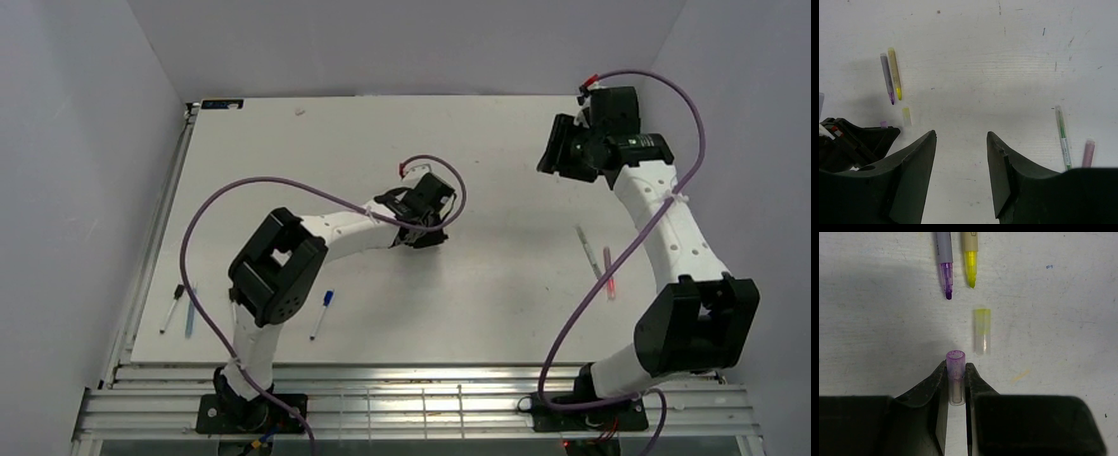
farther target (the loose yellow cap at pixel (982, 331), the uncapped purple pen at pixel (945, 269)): The loose yellow cap.
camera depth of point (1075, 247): 16.4 cm.
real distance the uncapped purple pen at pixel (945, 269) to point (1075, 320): 14.5 cm.
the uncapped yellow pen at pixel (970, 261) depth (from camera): 13.3 cm.
